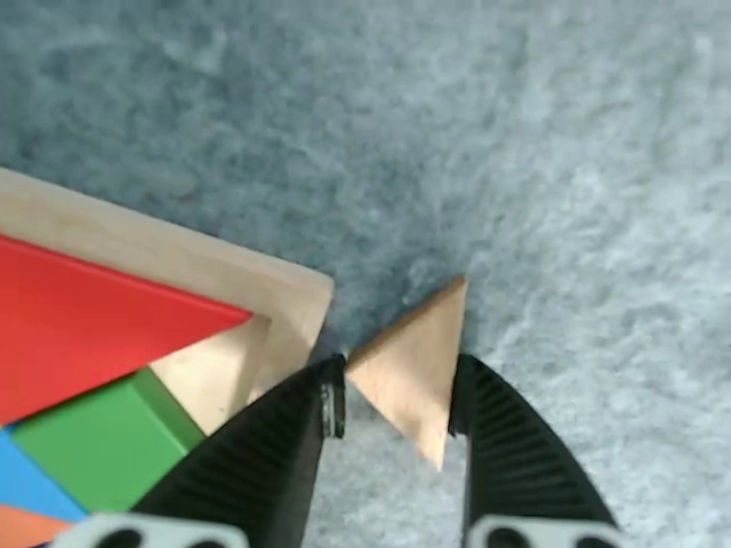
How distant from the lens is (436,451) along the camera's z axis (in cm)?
11.7

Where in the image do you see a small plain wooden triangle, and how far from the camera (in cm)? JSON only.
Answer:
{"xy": [411, 360], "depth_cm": 10.6}

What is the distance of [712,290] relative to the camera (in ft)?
0.359

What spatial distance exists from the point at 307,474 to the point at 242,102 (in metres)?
0.072

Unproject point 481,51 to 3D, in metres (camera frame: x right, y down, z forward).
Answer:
(0.018, -0.039, 0.090)

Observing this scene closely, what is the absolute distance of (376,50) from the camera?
3.55 inches

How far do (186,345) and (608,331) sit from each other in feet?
0.299

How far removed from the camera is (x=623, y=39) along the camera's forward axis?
8.9 centimetres

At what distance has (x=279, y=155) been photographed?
0.099 metres

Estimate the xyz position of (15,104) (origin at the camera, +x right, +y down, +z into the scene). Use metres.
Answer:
(-0.068, -0.032, 0.096)

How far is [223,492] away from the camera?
0.268 feet

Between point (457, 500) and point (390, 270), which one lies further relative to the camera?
point (457, 500)

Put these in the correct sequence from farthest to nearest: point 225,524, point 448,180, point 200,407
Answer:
point 200,407, point 448,180, point 225,524

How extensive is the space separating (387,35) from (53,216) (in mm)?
70

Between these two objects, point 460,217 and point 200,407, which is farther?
point 200,407

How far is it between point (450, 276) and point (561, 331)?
2.9cm

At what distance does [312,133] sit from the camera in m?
0.097

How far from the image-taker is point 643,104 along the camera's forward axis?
0.307ft
